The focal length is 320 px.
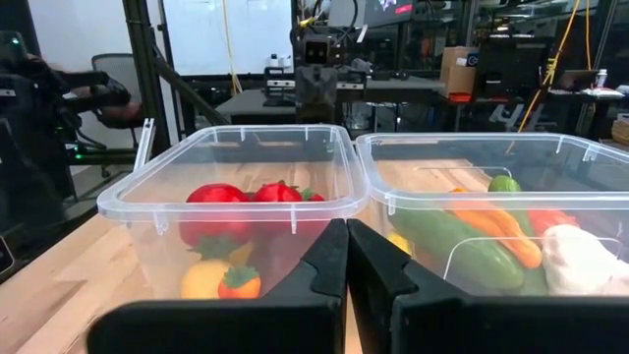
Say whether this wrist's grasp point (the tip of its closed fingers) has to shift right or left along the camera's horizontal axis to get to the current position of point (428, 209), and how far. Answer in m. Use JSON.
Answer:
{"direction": "right", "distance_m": 0.065}

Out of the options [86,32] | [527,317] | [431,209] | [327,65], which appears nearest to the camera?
[527,317]

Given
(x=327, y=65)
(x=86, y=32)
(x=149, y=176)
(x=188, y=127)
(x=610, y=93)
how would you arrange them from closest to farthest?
(x=149, y=176) < (x=327, y=65) < (x=610, y=93) < (x=86, y=32) < (x=188, y=127)

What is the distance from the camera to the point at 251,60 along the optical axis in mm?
3152

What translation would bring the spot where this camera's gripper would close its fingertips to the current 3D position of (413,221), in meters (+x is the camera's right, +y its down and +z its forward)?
(0.055, 0.012, 0.120)

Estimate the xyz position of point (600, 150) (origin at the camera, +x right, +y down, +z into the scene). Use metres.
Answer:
(0.284, -0.028, 0.322)

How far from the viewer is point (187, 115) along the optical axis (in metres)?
3.43

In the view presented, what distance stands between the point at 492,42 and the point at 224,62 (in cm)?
237.0

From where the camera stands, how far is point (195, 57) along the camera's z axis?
3140 millimetres

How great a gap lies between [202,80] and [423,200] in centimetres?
342.8

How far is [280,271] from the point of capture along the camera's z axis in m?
0.23

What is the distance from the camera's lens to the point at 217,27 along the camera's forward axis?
303.3cm

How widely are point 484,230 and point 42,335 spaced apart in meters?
0.39

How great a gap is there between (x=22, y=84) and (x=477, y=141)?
0.85 meters

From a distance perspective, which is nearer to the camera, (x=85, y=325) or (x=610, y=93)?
(x=85, y=325)

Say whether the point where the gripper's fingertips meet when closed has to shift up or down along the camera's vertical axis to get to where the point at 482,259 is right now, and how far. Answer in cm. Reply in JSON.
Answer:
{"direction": "down", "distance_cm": 4.2}

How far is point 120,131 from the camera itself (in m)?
3.07

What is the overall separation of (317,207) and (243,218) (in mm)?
47

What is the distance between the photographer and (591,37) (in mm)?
2752

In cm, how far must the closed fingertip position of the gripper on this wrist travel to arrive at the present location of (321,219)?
9.5

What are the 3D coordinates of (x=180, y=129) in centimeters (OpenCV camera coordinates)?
(-151.6, -52.9, 343.6)

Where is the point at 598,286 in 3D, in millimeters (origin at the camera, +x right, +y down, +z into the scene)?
(225, 88, 258)

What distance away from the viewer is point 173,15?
2973 millimetres

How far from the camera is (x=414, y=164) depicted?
380mm

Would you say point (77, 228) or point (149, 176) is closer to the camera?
point (149, 176)

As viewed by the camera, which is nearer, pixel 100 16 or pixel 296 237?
pixel 296 237

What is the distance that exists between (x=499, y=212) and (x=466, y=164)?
0.577 feet
